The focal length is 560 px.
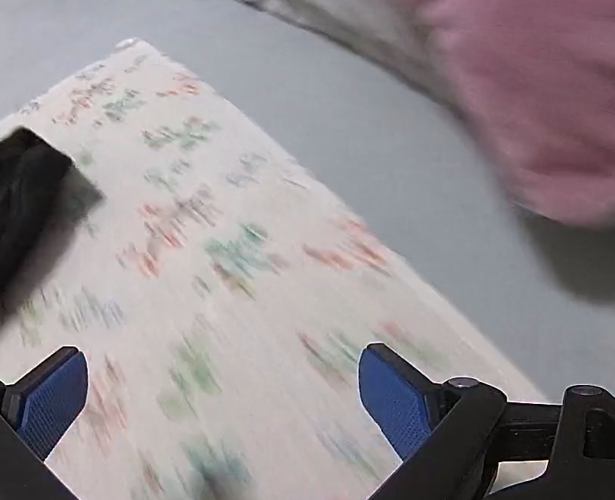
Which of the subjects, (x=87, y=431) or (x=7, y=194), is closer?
(x=87, y=431)

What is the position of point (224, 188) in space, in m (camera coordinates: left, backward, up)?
(0.041, -0.280, 0.030)

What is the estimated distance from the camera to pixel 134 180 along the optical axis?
0.30m

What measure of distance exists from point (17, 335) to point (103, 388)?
0.204 feet

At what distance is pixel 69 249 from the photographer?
27.7 cm

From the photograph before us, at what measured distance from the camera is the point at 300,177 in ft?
0.90

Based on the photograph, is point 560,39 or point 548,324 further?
point 548,324

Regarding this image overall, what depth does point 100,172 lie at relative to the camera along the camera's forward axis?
1.042ft

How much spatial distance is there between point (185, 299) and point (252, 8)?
295mm

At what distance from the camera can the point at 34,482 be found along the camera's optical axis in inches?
2.46

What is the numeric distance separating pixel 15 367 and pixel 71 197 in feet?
0.38

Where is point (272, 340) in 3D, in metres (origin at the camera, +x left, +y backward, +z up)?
(0.013, -0.215, -0.034)

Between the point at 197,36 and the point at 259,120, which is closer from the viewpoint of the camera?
the point at 259,120

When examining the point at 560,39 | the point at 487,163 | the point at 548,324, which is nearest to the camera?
the point at 560,39

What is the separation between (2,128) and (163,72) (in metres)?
0.15

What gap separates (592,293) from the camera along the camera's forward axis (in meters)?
0.20

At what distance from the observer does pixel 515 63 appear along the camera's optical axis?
0.510 ft

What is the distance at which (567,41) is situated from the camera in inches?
5.55

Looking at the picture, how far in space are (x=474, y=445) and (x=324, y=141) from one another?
0.23 metres

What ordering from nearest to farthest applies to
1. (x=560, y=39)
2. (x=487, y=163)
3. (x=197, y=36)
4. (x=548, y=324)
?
(x=560, y=39)
(x=548, y=324)
(x=487, y=163)
(x=197, y=36)

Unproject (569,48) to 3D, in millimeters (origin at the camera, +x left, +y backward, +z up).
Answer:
(-75, -142, 55)

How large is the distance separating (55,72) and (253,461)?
1.346ft

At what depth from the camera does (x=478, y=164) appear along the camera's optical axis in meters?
0.26
